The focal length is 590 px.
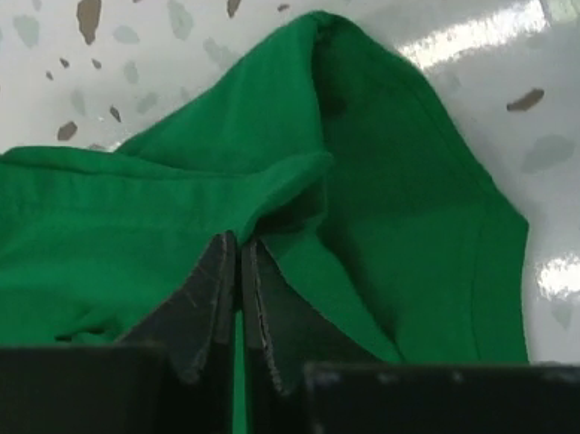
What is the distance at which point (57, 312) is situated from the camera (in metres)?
0.30

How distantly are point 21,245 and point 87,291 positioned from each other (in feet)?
0.13

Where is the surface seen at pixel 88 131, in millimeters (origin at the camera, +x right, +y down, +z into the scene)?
(-103, -43, 291)

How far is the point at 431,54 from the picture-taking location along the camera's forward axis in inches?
9.35

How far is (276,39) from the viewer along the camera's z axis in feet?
0.77

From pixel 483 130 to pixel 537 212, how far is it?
3.9 cm

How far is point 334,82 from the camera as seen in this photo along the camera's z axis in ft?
0.79

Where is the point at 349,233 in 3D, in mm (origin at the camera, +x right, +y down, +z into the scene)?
(25, 7, 253)

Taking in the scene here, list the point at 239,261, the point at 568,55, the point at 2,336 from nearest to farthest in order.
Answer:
the point at 239,261 → the point at 568,55 → the point at 2,336

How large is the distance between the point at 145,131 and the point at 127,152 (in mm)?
13

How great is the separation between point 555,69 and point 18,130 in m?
0.26

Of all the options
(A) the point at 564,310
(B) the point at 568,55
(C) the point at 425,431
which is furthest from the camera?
(A) the point at 564,310

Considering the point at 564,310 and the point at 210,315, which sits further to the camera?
the point at 564,310

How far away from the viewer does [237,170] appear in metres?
0.24

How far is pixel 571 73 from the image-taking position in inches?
8.87

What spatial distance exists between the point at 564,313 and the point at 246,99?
15.5 centimetres

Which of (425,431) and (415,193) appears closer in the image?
(425,431)

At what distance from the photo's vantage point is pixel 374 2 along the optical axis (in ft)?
0.79

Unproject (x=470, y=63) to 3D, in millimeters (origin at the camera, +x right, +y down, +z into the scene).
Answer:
(71, -61, 234)

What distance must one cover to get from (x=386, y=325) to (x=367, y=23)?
128 mm

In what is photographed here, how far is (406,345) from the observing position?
0.26 m

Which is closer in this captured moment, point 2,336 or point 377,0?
point 377,0

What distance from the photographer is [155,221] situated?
256 mm
